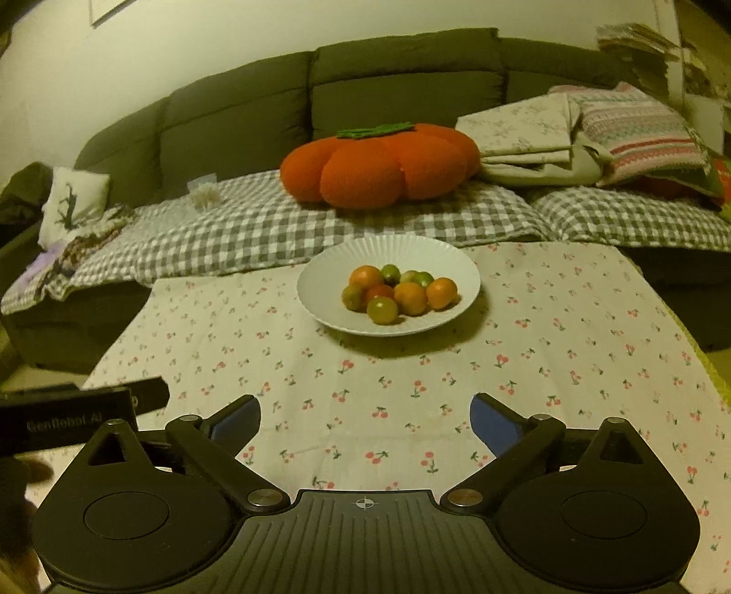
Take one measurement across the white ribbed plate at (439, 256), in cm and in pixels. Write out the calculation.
Physical size ≈ 20.4 cm
Edges: (296, 288), (481, 283)
Size in the image = sqrt((481 - 296)^2 + (288 - 283)^2) = 185 px
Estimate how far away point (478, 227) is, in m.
0.47
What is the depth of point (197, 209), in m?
0.67
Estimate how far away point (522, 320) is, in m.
0.34
